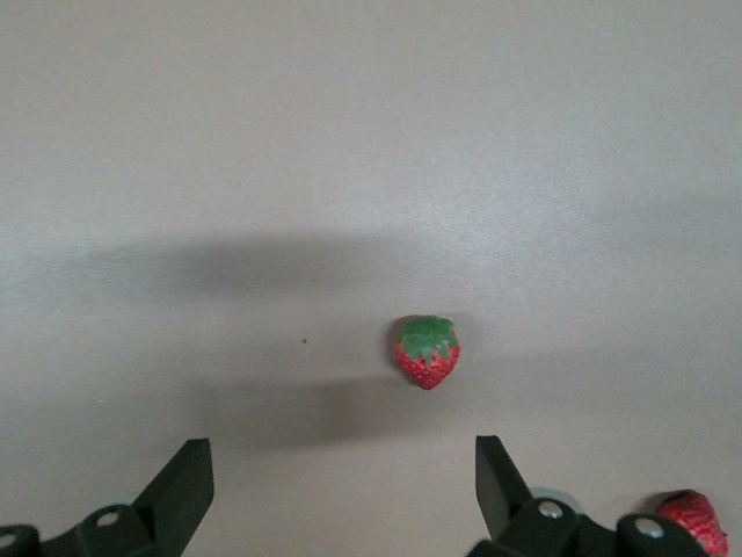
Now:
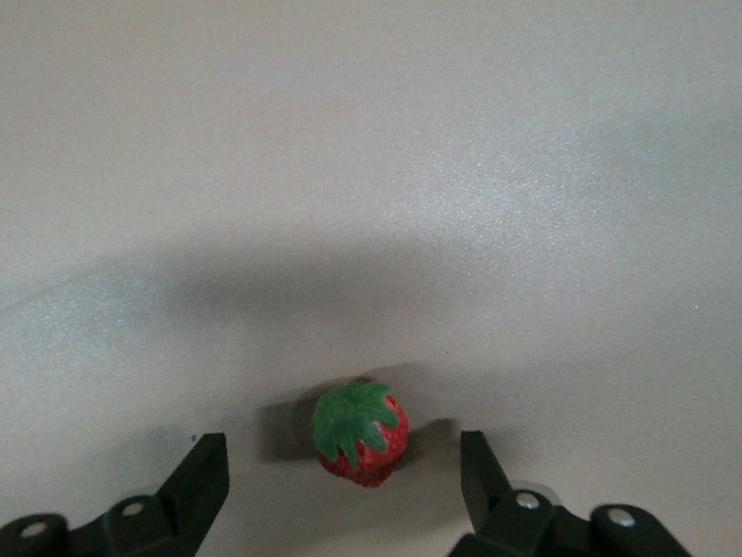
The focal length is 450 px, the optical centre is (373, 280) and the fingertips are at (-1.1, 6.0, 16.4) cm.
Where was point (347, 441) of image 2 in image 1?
[427, 350]
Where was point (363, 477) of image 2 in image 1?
[429, 377]
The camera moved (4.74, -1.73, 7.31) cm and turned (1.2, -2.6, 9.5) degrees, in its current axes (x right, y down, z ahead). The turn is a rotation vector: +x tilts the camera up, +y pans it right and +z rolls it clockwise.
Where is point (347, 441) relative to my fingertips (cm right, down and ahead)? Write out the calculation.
Match in image 1: (427, 350)
Lens distortion: small
With the camera's turn undone = (427, 350) rotated by (-1.2, 2.6, -9.5) degrees = (460, 348)
Shift in x = 460 - 347 = 113 px
Pixels from centre = 460 - 373 = 87 px
Depth = (focal length * move right - pixels from centre * move ahead) / shift = (450 * 4.74 - 87 * 7.31) / 113 = (2133 - 635.97) / 113 = 1497.03 / 113 = 13.2 cm
Right of the camera = (x - centre x) * depth / focal length = (347 - 373) * 13.2 / 450 = -0.8 cm
Down from the camera = (y - centre y) * depth / focal length = (441 - 280) * 13.2 / 450 = 4.7 cm
From the fingertips = (right, down, depth) - fingertips = (-0.8, 4.7, 13.2) - (-1.1, 6.0, 16.4) = (0.3, -1.3, -3.2) cm
Between the fingers? maybe
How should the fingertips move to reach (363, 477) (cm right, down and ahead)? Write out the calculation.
Match in image 1: (429, 377)
Lens distortion: small
With the camera's turn undone = (429, 377) rotated by (-1.2, 2.6, -9.5) degrees = (466, 375)
Shift in x = 466 - 363 = 103 px
Pixels from centre = 466 - 373 = 93 px
Depth = (focal length * move right - pixels from centre * move ahead) / shift = (450 * 4.74 - 93 * 7.31) / 103 = (2133 - 679.83) / 103 = 1453.17 / 103 = 14.1 cm
Right of the camera = (x - centre x) * depth / focal length = (363 - 373) * 14.1 / 450 = -0.3 cm
Down from the camera = (y - centre y) * depth / focal length = (477 - 280) * 14.1 / 450 = 6.2 cm
From the fingertips = (right, down, depth) - fingertips = (-0.3, 6.2, 14.1) - (-1.1, 6.0, 16.4) = (0.8, 0.2, -2.3) cm
Between the fingers? yes
